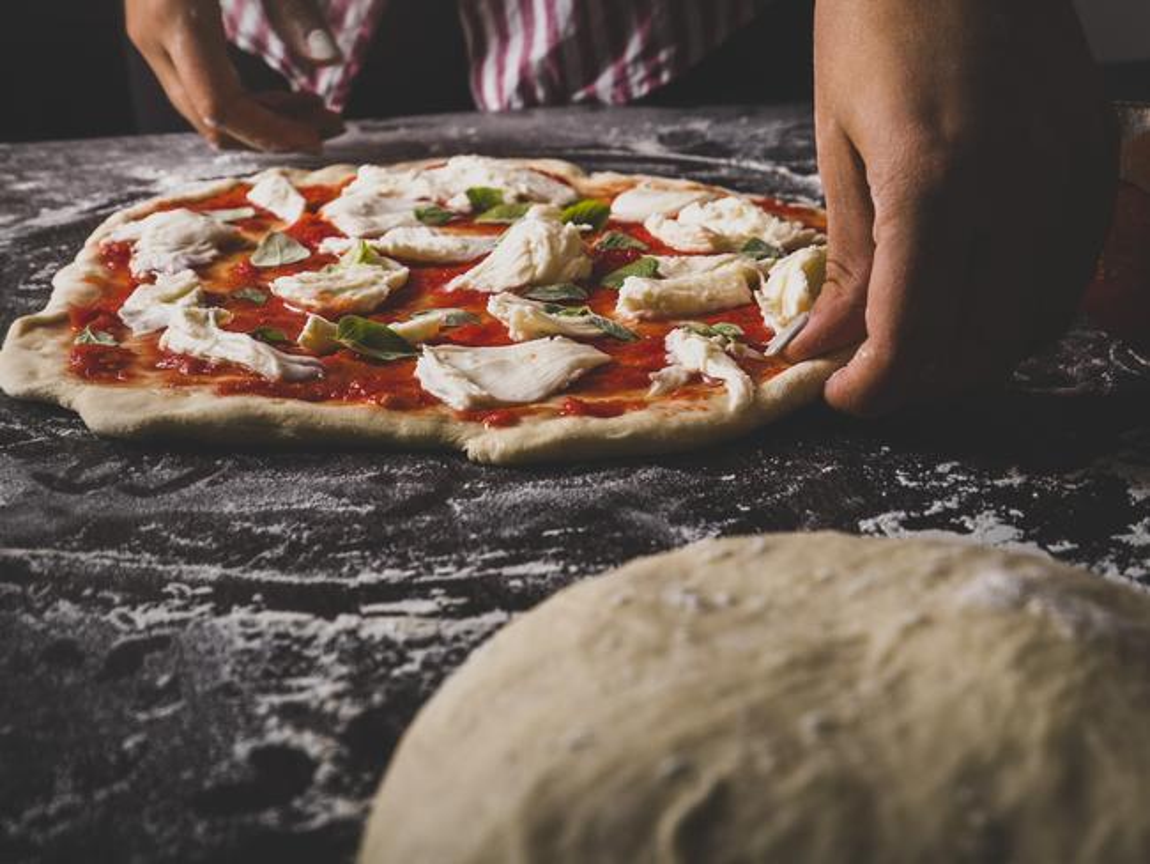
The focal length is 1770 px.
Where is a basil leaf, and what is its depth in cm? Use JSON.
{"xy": [372, 339], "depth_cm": 62.7}
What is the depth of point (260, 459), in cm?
57.5
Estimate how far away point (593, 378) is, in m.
0.612
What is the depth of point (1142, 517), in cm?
53.4
